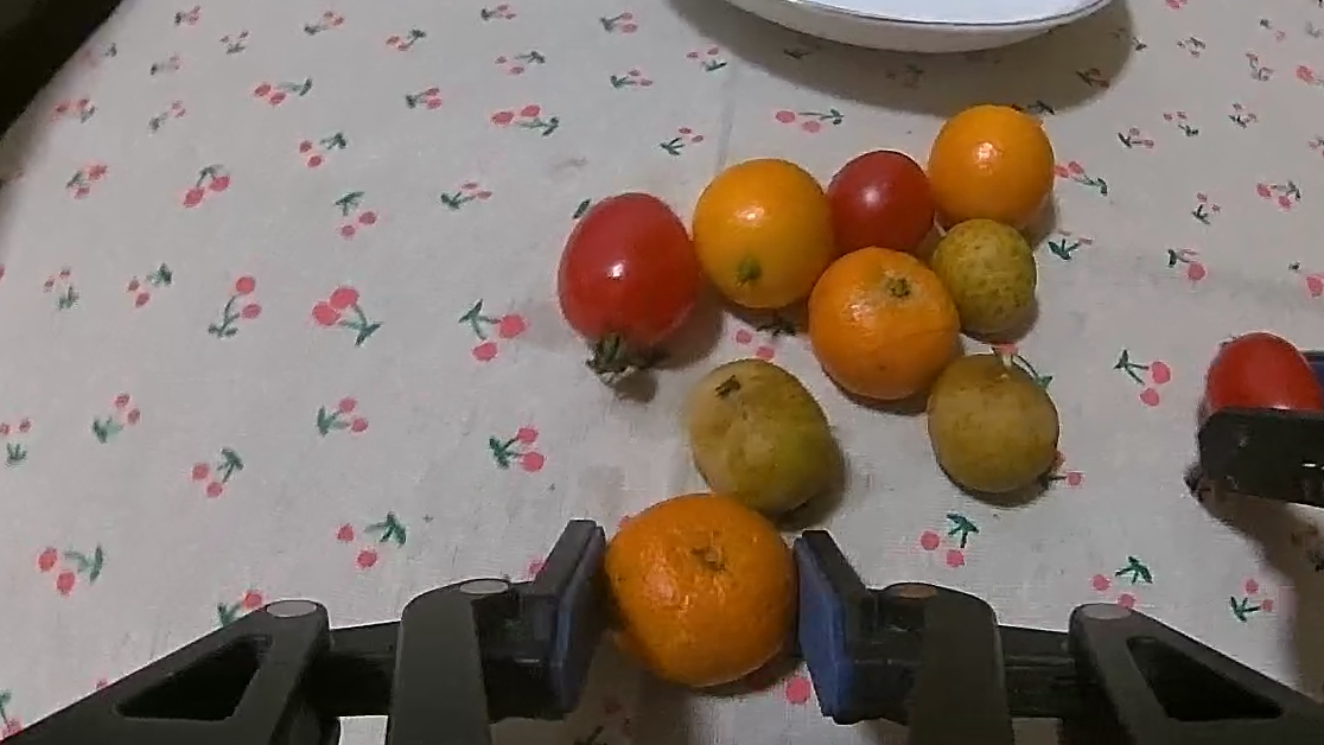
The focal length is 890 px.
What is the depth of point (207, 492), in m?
0.172
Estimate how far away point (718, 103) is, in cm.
25.0
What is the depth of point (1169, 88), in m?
0.274
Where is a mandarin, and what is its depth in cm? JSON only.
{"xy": [704, 589], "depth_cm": 13.6}
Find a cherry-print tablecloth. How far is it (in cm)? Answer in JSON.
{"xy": [235, 212], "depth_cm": 21.6}
